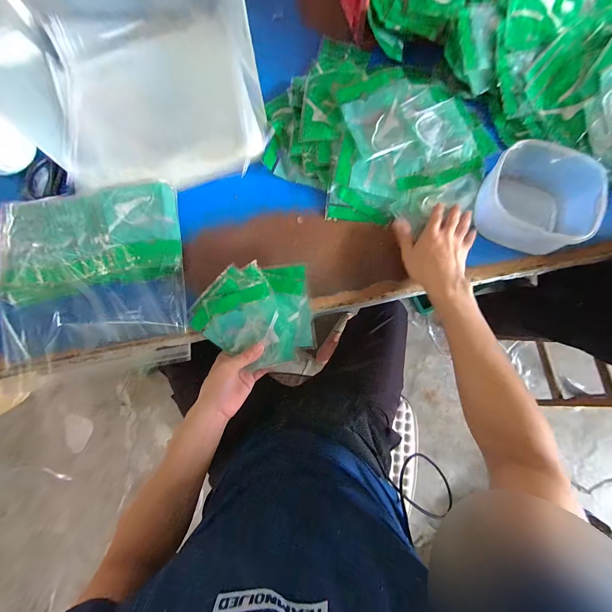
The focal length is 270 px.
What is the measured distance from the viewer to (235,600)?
0.672 feet

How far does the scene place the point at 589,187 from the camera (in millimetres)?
411

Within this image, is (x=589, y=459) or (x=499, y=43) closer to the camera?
(x=499, y=43)

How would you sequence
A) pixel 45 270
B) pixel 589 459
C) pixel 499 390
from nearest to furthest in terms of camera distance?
pixel 499 390
pixel 45 270
pixel 589 459

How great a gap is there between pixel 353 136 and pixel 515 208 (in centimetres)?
30.5

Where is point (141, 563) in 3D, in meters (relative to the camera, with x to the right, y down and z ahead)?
(-0.201, 0.316, 0.326)

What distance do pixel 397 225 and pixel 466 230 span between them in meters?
0.110

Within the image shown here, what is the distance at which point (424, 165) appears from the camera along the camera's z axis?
460mm

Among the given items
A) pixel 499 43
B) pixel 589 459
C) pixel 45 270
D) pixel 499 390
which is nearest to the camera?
pixel 499 390

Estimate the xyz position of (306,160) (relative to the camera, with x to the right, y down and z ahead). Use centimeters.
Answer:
(0.2, -26.2, 48.0)

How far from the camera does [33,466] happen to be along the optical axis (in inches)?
44.10

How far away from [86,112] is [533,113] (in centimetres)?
83.7

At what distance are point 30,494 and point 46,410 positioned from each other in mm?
321

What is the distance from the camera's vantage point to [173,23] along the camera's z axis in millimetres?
545

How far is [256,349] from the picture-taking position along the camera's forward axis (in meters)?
0.412

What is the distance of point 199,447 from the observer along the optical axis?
0.385m

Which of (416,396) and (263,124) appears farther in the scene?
(416,396)

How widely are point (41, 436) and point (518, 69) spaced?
6.377ft

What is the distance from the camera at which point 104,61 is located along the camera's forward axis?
0.532 metres

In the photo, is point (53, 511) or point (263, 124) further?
point (53, 511)

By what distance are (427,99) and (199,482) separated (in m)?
0.733

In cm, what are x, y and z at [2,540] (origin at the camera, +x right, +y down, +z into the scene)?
(-118.9, 91.8, 104.5)

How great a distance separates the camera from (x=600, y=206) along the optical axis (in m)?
0.400
